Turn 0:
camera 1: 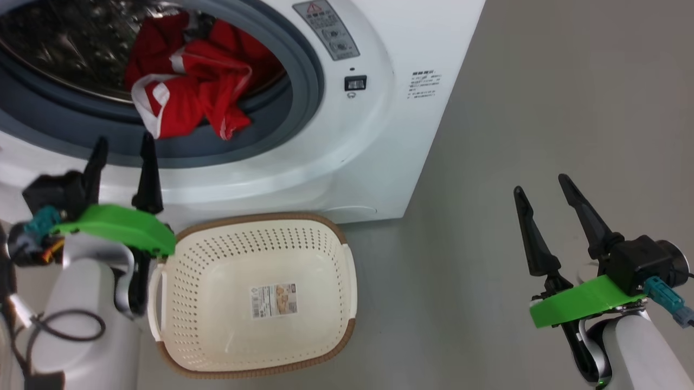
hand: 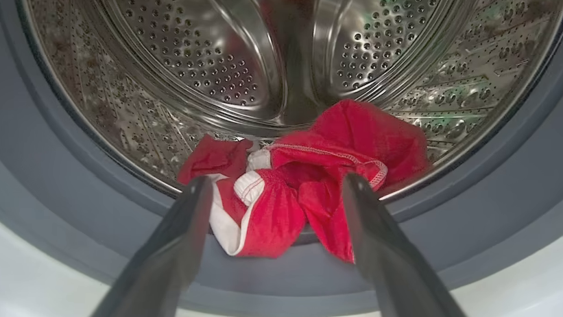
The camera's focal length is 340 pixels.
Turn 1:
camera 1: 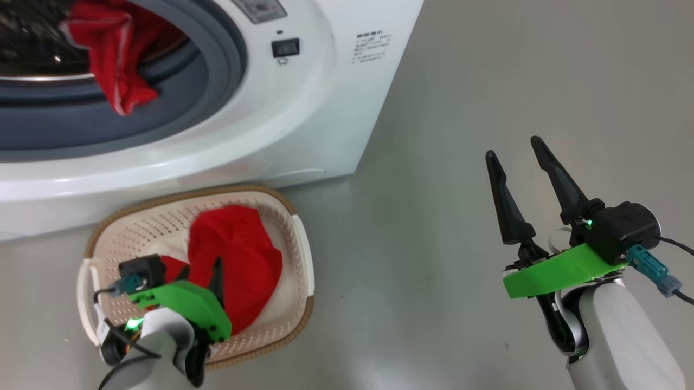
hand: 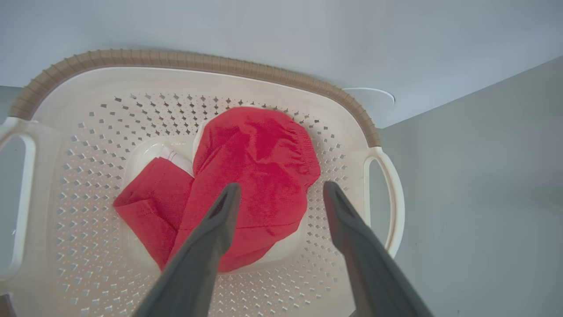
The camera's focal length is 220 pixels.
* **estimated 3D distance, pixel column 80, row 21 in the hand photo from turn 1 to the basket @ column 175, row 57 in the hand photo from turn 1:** 0.071 metres
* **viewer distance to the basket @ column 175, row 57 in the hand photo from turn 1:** 0.184 metres
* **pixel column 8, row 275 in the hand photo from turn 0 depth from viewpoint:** 0.194 metres
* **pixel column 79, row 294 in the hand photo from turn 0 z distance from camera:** 0.212 metres
